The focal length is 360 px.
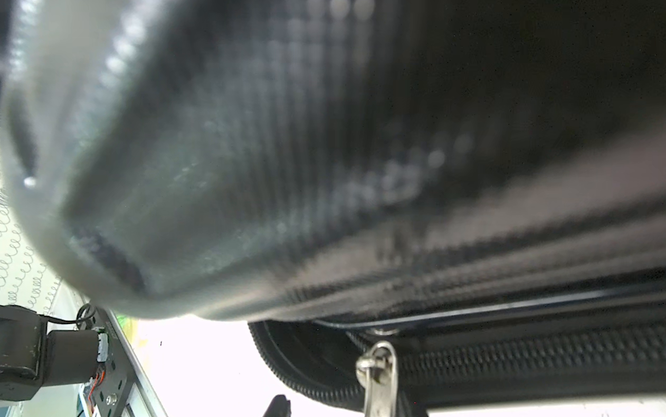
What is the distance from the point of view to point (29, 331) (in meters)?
0.420

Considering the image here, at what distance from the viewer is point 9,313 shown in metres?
0.415

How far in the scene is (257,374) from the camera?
30.0 cm

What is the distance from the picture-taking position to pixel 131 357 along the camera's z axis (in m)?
0.446

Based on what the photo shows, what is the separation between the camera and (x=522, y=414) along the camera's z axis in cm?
17.4

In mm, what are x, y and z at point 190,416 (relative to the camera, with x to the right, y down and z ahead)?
(-138, 188, 347)

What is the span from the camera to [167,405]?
375 millimetres

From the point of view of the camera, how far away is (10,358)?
389 mm

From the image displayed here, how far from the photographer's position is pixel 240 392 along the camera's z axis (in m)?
0.309

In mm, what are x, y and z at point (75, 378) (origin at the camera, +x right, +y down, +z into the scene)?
(-323, 199, 451)

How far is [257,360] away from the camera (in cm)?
30.4

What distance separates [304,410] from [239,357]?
0.087m

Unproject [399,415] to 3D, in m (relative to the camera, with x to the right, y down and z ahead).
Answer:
(0.016, 0.046, 0.085)
